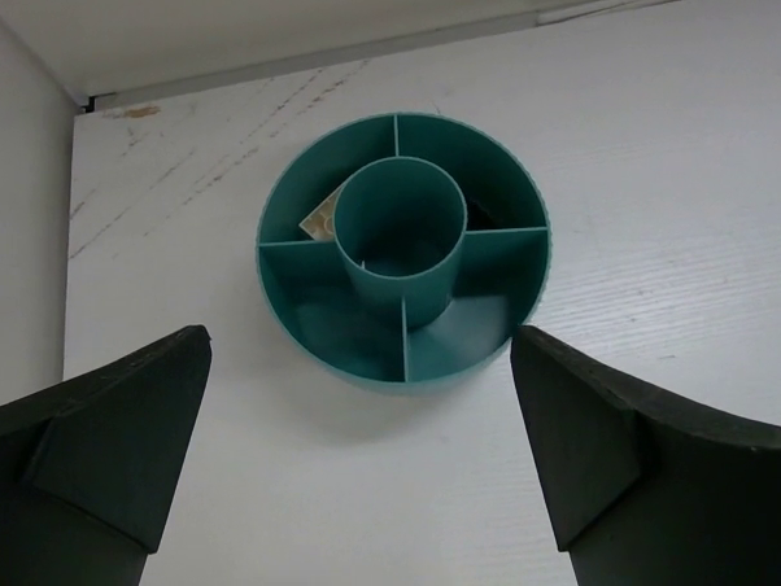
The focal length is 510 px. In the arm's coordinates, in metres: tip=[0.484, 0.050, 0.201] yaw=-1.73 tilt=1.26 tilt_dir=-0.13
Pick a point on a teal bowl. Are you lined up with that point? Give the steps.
Teal bowl: pixel (411, 278)
Going straight down, the gripper lands at: (382, 389)
Gap right in the picture ≈ 0.016 m
Gap up in the picture ≈ 0.043 m
Picture right, in the arm's axes = (cos(yaw), sin(yaw)) = (cos(-1.73), sin(-1.73)) = (-0.159, -0.987)
Picture up, in the arm's axes = (-sin(yaw), cos(yaw)) = (0.987, -0.159)
Move = gap right × picture right + gap up × picture up = 0.016 × (-0.159, -0.987) + 0.043 × (0.987, -0.159) = (0.040, -0.023) m
New position = tip + move = (0.484, 0.050) + (0.040, -0.023) = (0.524, 0.027) m
Distance to move = √(0.040² + (-0.023)²) = 0.046 m
Lined up (within 0.02 m)? 0.046 ≥ 0.02, so no
